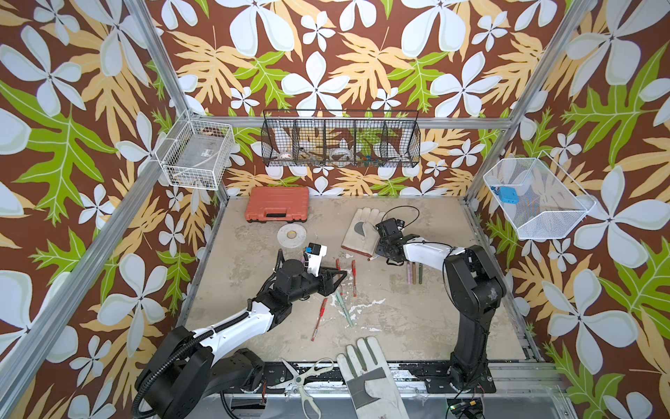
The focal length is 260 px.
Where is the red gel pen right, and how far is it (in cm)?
(354, 270), 97.8 cm
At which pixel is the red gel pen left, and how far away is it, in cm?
(325, 301), 90.7 cm
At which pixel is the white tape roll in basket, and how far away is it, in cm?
(341, 155), 110.0 cm
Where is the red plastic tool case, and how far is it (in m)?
(263, 204), 1.129 m
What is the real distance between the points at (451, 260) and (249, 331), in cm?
45.4
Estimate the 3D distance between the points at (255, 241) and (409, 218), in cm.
67.9
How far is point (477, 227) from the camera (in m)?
1.178
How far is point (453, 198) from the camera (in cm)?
125.2
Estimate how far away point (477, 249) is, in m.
0.561
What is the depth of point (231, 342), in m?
0.498
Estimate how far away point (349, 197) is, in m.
1.274
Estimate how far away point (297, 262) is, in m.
0.664
